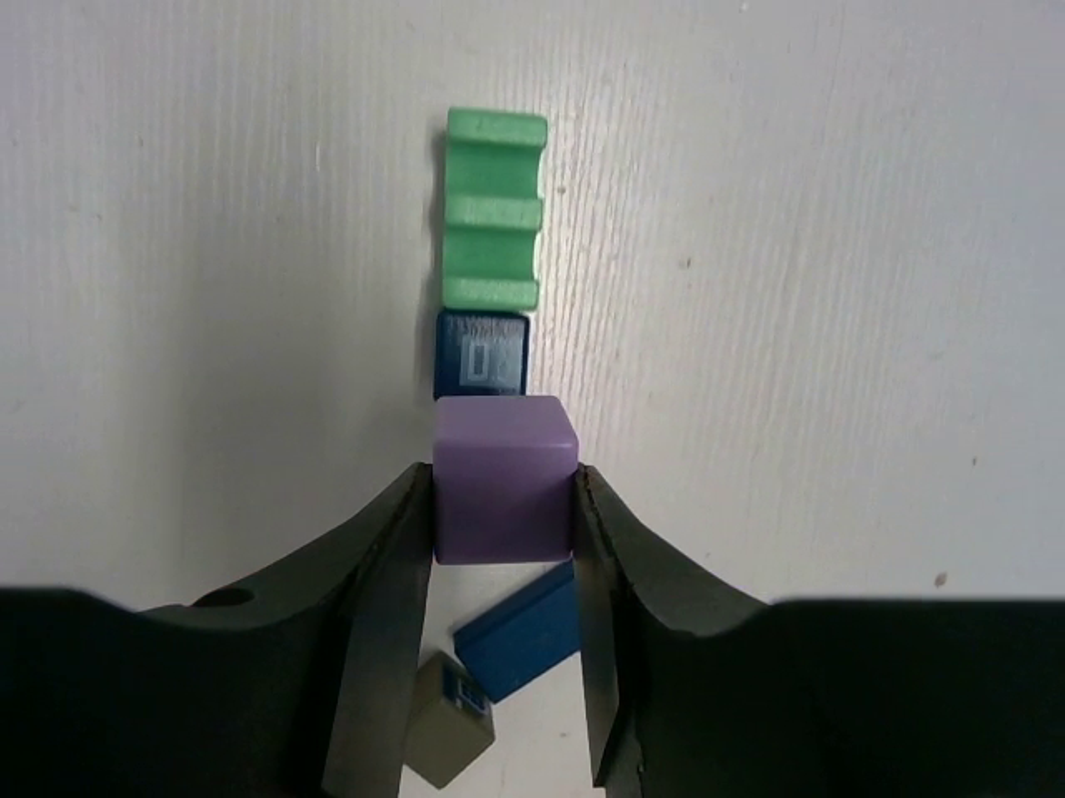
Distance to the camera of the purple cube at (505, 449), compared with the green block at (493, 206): closer.
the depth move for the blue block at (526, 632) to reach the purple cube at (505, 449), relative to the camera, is closer
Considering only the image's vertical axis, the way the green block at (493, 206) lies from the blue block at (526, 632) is up.
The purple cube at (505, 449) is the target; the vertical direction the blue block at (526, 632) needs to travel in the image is up.
